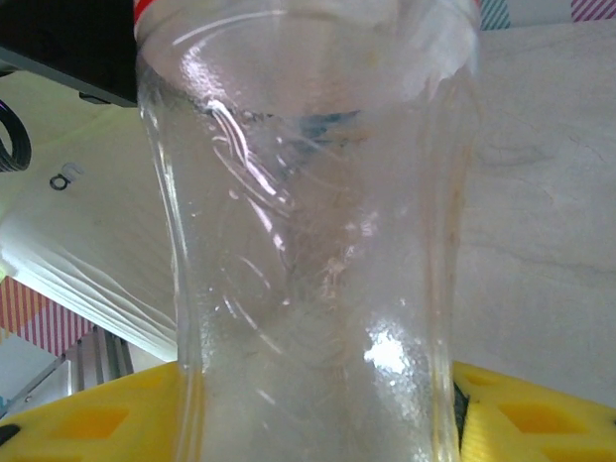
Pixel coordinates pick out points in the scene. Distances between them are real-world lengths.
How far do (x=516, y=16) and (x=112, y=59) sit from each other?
636 millimetres

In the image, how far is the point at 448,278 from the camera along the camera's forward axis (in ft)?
1.053

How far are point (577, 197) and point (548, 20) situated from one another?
34.5cm

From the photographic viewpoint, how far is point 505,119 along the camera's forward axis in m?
0.437

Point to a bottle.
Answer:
[311,253]

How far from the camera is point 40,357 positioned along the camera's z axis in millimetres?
568

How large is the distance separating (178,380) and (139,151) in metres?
0.254

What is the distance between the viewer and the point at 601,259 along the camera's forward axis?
0.918 feet

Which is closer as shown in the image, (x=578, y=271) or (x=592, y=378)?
(x=592, y=378)

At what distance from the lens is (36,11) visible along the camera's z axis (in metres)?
0.079

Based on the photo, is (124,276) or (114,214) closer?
(114,214)

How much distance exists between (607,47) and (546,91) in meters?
0.082

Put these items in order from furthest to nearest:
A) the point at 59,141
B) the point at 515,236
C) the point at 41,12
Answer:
the point at 515,236, the point at 59,141, the point at 41,12

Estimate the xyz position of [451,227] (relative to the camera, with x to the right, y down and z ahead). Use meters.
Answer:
(0.131, -0.003, 0.355)

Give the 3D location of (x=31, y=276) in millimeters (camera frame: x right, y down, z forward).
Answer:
(-228, 37, 317)

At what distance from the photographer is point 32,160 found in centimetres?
26.6

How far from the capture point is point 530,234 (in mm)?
323

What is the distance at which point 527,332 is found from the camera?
27.1 centimetres
